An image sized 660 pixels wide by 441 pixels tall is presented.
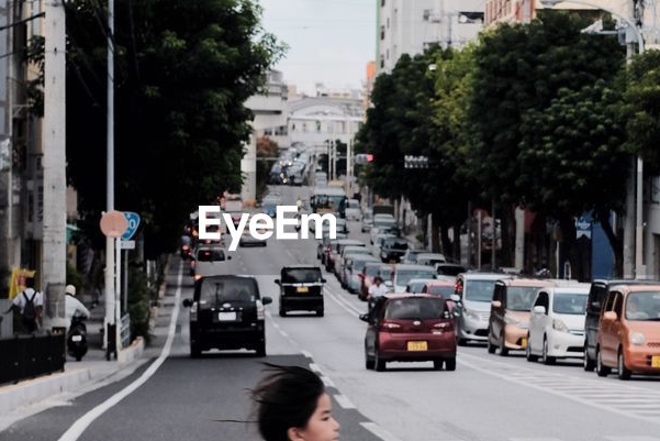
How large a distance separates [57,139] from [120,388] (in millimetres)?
6109

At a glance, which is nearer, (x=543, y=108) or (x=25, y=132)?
(x=25, y=132)

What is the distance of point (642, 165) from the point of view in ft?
220

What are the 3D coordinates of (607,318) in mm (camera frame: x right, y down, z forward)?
(5585, 1965, 38532)

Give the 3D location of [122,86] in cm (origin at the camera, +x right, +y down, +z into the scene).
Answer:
(-636, -411, 5914)

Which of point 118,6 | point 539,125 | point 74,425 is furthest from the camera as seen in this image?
point 539,125

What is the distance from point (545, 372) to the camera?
39.6m

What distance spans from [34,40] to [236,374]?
85.7ft

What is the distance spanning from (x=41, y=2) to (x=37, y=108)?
450 cm

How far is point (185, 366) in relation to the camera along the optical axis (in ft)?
146

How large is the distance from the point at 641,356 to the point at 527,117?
3682 cm

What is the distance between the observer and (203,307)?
48336 millimetres

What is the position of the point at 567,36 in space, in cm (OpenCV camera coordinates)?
(933, -721, 7543)

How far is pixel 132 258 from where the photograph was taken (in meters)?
68.7

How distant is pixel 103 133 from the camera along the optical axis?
196ft

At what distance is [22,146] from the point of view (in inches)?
2413

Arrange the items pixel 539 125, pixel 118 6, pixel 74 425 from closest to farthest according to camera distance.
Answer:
pixel 74 425 → pixel 118 6 → pixel 539 125

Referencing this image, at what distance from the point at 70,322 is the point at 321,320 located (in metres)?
31.7

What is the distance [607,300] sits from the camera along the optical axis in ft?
127

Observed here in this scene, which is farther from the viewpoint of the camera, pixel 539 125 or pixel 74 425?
pixel 539 125

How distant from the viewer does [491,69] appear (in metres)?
76.6

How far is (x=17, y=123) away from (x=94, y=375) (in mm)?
21524

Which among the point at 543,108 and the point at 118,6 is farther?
the point at 543,108
